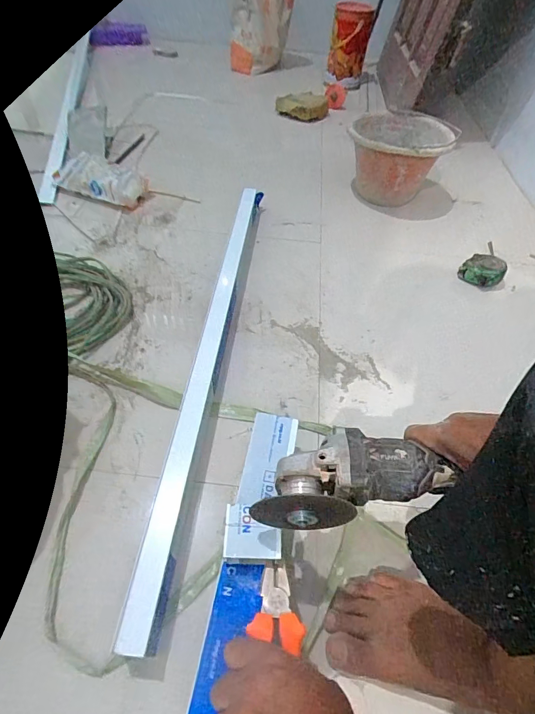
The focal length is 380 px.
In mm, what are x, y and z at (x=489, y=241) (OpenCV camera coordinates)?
(554, -289, 943)

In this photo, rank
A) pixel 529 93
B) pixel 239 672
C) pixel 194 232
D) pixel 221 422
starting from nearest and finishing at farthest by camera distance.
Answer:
pixel 239 672 < pixel 221 422 < pixel 194 232 < pixel 529 93

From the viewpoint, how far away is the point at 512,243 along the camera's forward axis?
93.7cm

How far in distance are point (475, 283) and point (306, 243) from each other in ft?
1.277

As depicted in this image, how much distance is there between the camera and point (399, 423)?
0.615 metres

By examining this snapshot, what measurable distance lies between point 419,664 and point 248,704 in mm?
202

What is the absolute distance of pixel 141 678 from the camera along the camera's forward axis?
40.3 centimetres

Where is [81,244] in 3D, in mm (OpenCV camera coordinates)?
(-403, -243, 820)

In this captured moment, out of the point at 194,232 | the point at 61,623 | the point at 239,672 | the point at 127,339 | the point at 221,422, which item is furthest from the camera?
the point at 194,232

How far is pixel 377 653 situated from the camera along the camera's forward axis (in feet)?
1.330

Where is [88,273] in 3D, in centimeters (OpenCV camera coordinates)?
(-34.5, -16.1, 72.6)

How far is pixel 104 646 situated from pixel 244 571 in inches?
6.92

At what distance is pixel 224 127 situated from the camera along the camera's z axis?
131.8cm

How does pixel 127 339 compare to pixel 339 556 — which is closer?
pixel 339 556

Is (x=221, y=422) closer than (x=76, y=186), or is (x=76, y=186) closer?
(x=221, y=422)

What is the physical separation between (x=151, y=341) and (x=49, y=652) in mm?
440

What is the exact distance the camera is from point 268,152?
1393 millimetres

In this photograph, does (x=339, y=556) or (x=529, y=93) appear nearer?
(x=339, y=556)

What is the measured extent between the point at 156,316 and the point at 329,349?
1.094 feet

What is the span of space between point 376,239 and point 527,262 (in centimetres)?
35.5

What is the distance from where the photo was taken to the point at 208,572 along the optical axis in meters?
0.458

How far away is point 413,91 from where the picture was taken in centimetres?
114.2

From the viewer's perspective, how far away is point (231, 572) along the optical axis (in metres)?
0.408
